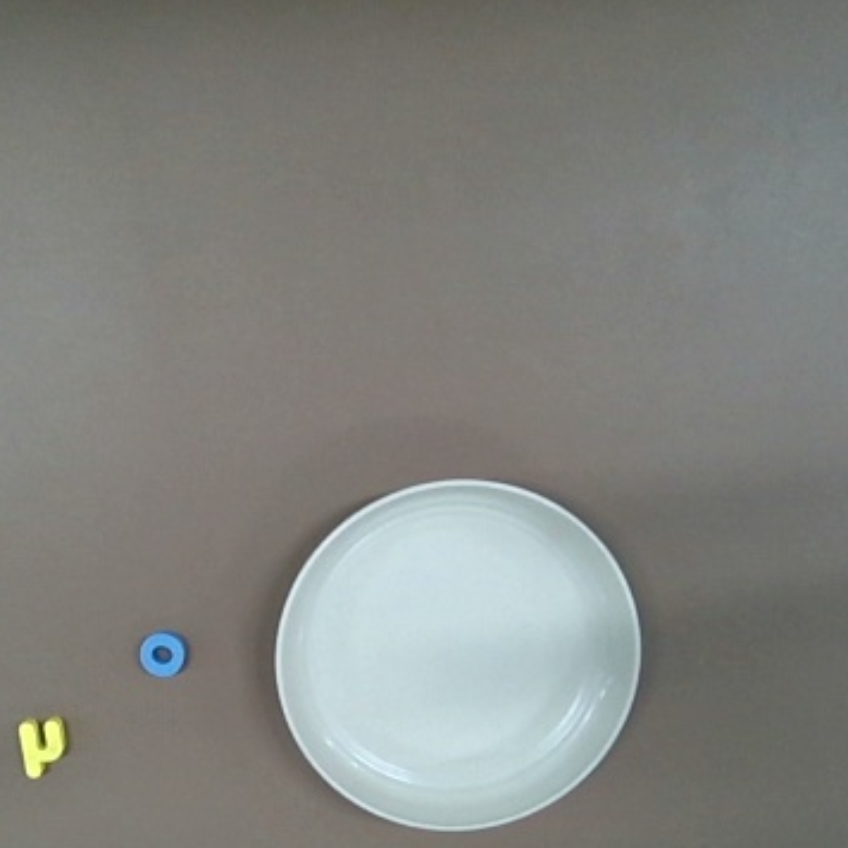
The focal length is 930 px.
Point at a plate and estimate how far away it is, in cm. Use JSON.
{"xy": [458, 644], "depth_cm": 51.9}
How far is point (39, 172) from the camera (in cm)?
47.4
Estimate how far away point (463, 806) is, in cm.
52.5
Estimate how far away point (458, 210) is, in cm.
47.8
